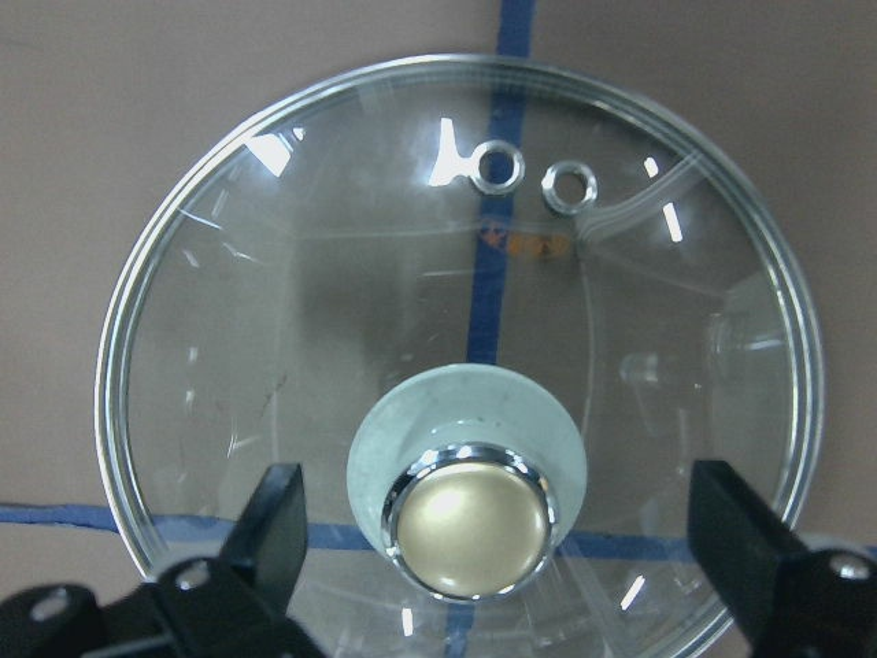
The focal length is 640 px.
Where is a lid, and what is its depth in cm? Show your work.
Pixel: (418, 215)
Edge pixels: (100, 356), (820, 356)
Span in the image = 820 - 100 = 720 px
Physical span ≈ 24.4 cm
Distance = focal length · physical span / span in the image = 640 · 24.4 / 720 = 21.7 cm
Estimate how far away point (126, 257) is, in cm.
20.6
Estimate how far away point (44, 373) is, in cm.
21.5
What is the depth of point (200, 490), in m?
0.23
